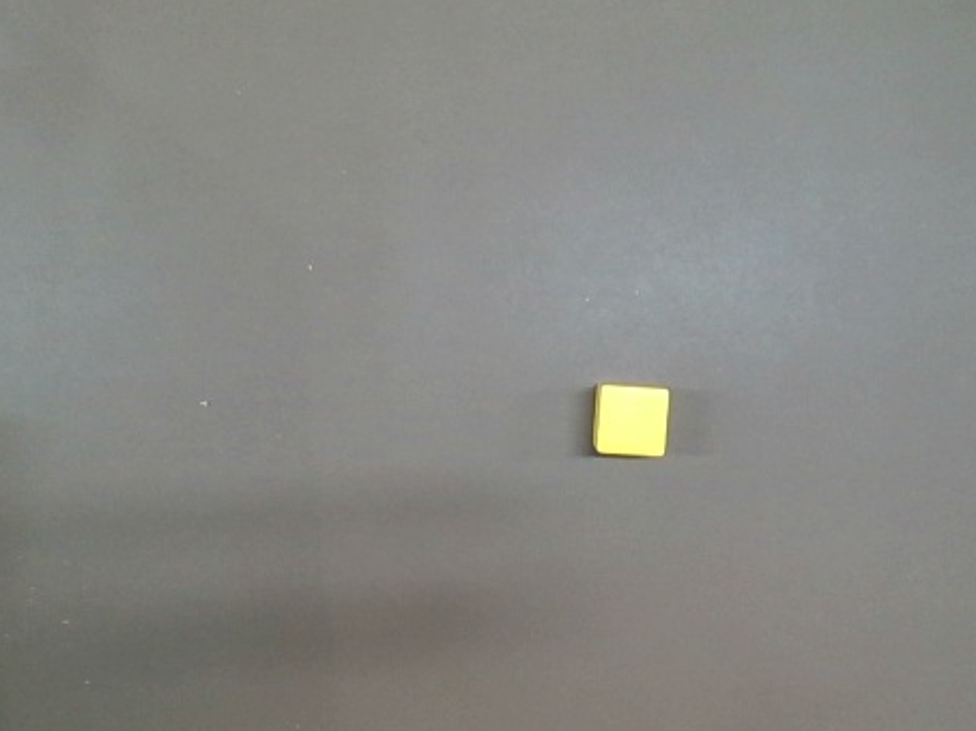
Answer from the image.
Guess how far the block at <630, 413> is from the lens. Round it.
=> 0.62 m
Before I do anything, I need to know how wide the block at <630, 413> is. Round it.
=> 0.05 m
